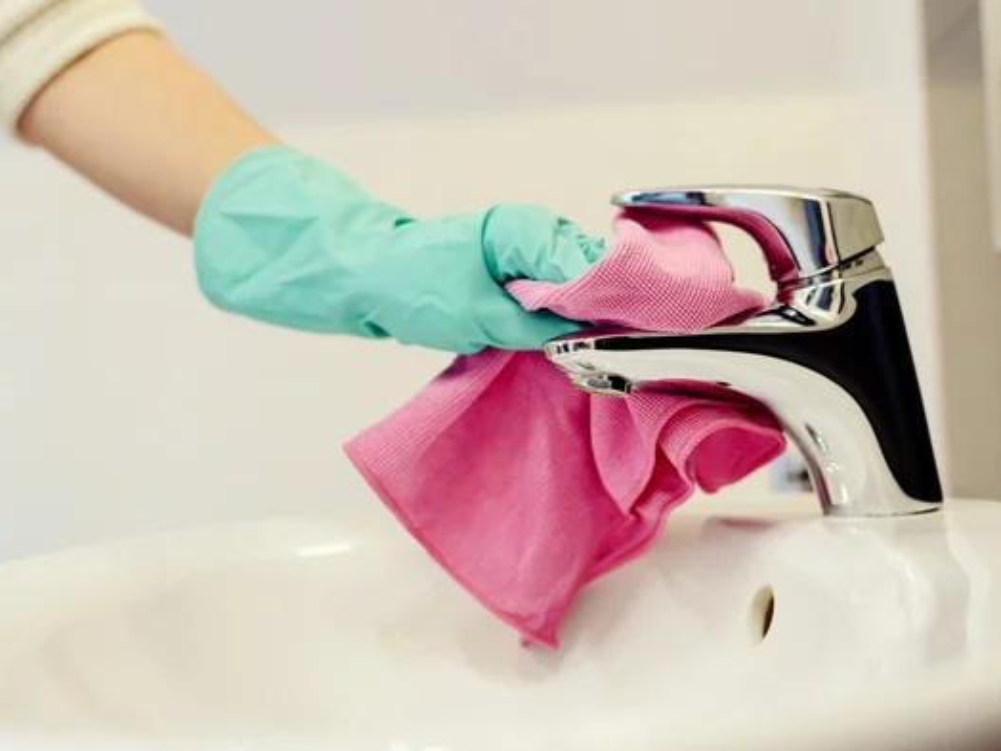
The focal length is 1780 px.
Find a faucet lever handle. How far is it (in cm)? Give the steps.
Location: (776, 222)
Opposite edges: (614, 195), (881, 241)
Apparent size = √((881 − 614)² + (241 − 195)²) = 271 px
True size ≈ 11.1 cm
Distance from the camera = focal length × true size ÷ apparent size = 1780 × 11.1 ÷ 271 = 72.9 cm
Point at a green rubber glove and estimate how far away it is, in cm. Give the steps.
Location: (377, 260)
Opposite edges: (197, 230), (583, 272)
Apparent size = √((583 − 197)² + (272 − 230)²) = 388 px
True size ≈ 17.4 cm
Distance from the camera = focal length × true size ÷ apparent size = 1780 × 17.4 ÷ 388 = 79.8 cm
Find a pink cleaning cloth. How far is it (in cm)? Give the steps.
Location: (564, 444)
Opposite edges: (438, 562), (732, 279)
Apparent size = √((732 − 438)² + (562 − 279)²) = 408 px
True size ≈ 18.0 cm
Distance from the camera = focal length × true size ÷ apparent size = 1780 × 18.0 ÷ 408 = 78.5 cm
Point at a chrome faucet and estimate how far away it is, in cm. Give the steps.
Location: (797, 346)
Opposite edges: (614, 197), (938, 480)
Apparent size = √((938 − 614)² + (480 − 197)²) = 430 px
True size ≈ 17.7 cm
Distance from the camera = focal length × true size ÷ apparent size = 1780 × 17.7 ÷ 430 = 73.3 cm
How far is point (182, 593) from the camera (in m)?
0.821
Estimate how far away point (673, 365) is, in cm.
72.9
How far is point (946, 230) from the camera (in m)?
0.855
